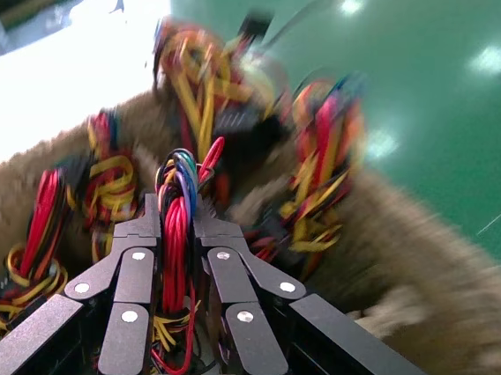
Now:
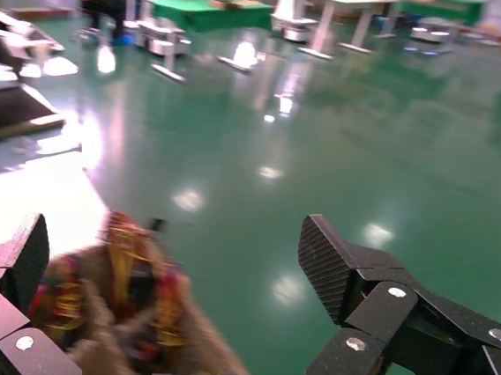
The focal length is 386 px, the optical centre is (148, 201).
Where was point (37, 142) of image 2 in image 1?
[72, 9]
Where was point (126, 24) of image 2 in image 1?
out of view
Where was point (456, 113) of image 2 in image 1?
out of view
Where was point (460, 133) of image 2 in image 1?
out of view
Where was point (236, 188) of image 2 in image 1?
[320, 22]
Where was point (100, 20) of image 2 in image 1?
out of view
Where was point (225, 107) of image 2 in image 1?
out of view
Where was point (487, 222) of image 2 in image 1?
out of view
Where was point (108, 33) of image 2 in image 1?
out of view
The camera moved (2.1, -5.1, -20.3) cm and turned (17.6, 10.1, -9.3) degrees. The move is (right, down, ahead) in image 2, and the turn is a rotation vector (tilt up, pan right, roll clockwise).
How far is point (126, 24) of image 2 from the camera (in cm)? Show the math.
Match in image 1: out of view, so can't triangulate
Depth: about 459.5 cm
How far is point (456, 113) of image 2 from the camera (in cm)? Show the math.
Match in image 1: out of view, so can't triangulate
Depth: about 345.6 cm
